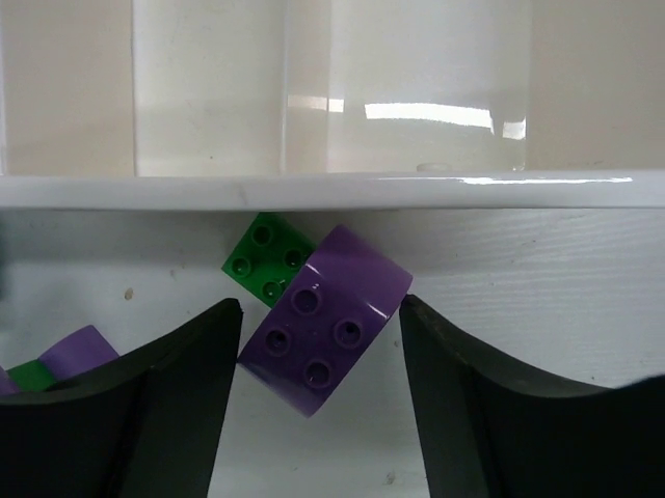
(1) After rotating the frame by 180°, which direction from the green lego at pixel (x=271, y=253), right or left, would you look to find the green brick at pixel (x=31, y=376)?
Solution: right
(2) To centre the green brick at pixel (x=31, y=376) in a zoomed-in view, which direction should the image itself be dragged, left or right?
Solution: right
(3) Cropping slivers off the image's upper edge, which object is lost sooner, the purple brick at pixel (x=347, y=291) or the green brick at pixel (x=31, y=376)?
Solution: the purple brick
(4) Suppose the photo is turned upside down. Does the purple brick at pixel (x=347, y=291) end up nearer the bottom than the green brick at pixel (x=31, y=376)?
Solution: yes
